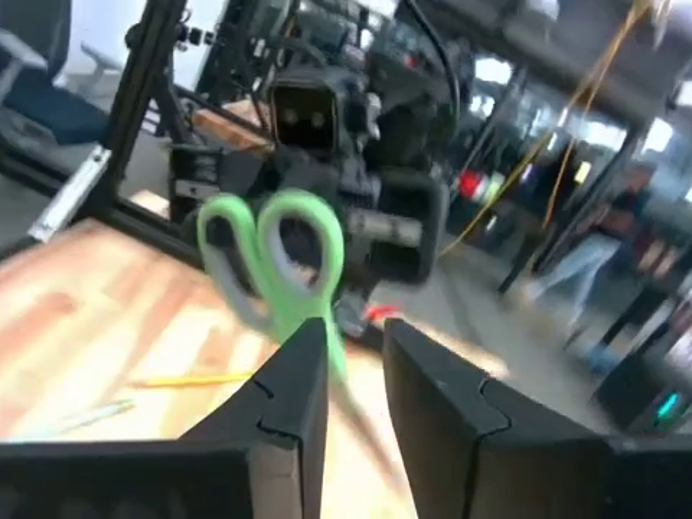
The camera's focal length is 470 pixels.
> Tell me the distance from the viewpoint to the spot at pixel [424, 476]. Reply in plain English.
Roughly 8.0 centimeters.
> Depth of the spot at pixel [36, 378] from the viewer? Reply in plain English.
Approximately 39.5 centimeters.
> Looking at this photo, is the spot at pixel [503, 173] farther from the camera than the spot at pixel [368, 443]? Yes or no?
yes
> Distance of the spot at pixel [453, 260] from the lens? Reply in plain English.
Looks like 474.9 centimeters.
> Find the depth of the spot at pixel [446, 307]. Reply in plain English.
Roughly 359.9 centimeters.
> Depth to the spot at pixel [319, 95], please. Reply in plain English.
It's 27.4 centimeters away.
